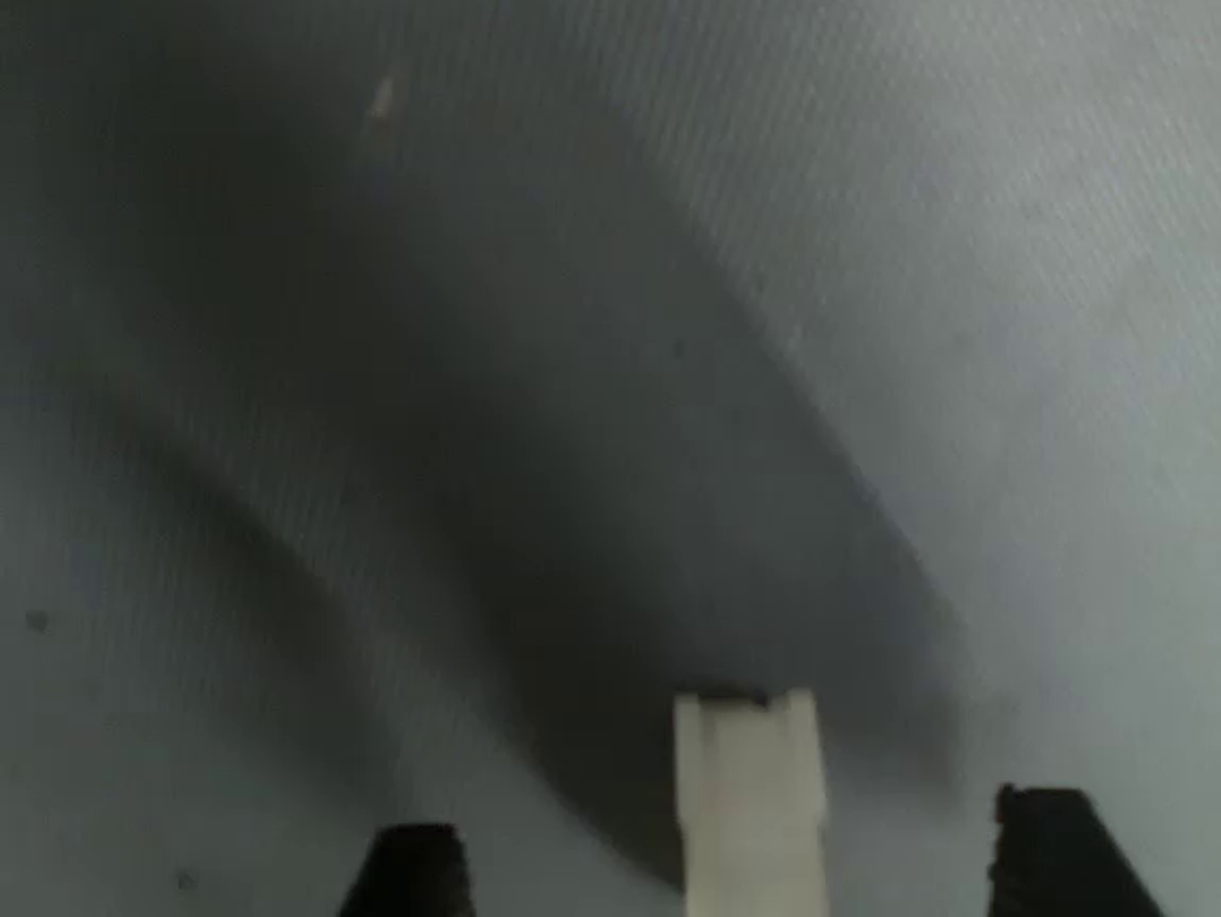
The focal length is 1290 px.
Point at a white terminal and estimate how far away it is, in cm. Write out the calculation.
Location: (749, 758)
Edges: (679, 807), (826, 802)
Size in the image = sqrt((826 - 679)**2 + (807 - 802)**2) = 147 px
True size ~ 1.2 cm
Distance from the camera = focal length * true size / size in the image = 1290 * 1.2 / 147 = 10.5 cm
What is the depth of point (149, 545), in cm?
10.4
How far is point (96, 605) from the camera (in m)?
0.106
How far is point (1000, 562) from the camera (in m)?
0.108
